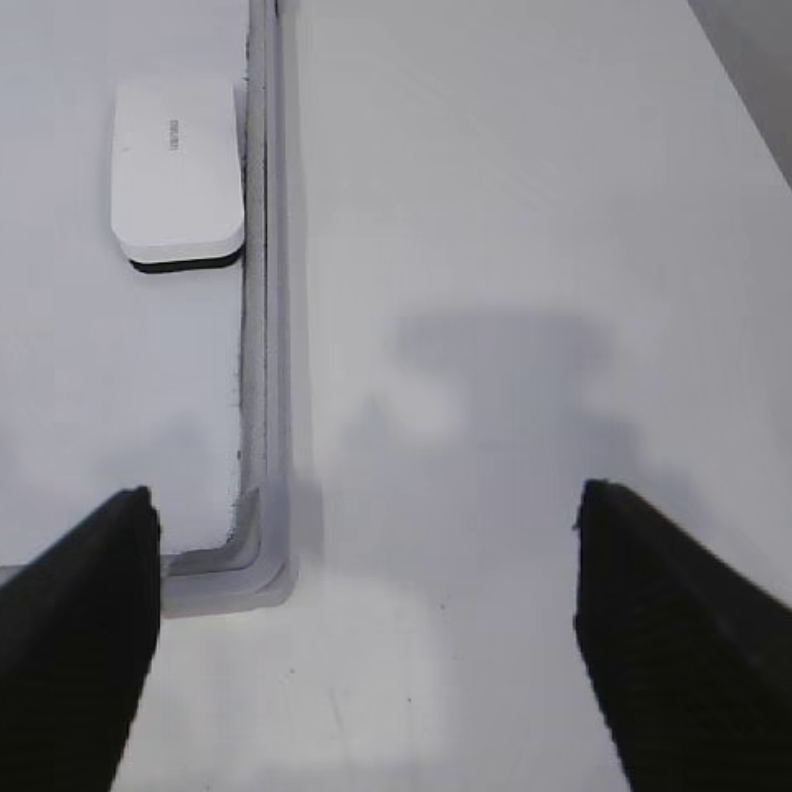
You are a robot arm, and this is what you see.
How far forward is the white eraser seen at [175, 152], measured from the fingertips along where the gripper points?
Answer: 12.9 inches.
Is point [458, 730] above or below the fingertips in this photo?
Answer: In the photo, point [458, 730] is below the fingertips.
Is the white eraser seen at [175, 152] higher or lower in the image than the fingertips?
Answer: The white eraser seen at [175, 152] is higher in the image.
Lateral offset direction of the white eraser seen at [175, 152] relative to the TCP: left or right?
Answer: Left, no doubt.
